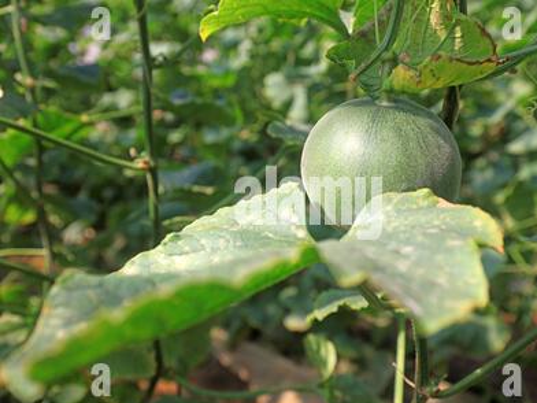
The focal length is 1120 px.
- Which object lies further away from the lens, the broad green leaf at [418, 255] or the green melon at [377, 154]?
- the green melon
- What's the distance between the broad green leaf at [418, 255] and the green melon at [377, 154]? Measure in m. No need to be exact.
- ~0.13 m
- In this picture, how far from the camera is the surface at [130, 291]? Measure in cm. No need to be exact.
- ~67 cm
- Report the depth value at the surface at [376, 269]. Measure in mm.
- ~639 mm
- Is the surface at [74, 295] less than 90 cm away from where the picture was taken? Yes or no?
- yes
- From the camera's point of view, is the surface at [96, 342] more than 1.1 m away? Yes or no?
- no
